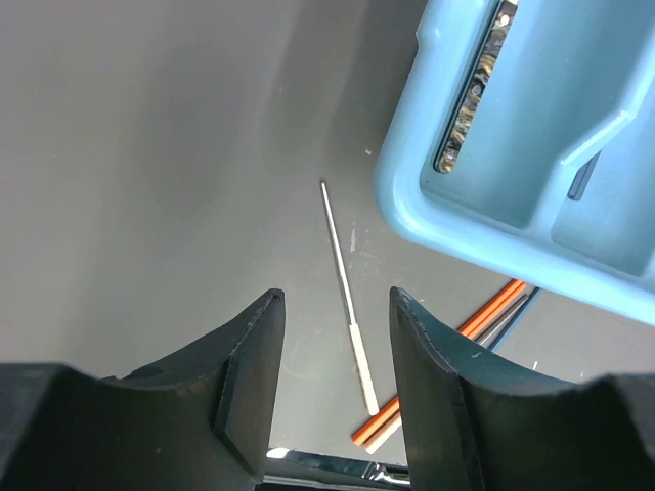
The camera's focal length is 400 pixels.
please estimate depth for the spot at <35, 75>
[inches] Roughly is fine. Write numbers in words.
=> Eight inches.
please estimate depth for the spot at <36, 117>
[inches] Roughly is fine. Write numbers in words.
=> Eight inches.
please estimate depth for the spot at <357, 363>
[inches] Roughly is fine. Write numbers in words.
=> Twelve inches.
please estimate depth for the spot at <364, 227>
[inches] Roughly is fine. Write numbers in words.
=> Eleven inches.
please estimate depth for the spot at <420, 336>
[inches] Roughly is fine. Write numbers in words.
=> Four inches.
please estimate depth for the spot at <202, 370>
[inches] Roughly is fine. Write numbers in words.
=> Three inches.
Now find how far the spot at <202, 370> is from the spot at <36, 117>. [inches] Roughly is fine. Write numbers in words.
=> Eight inches.
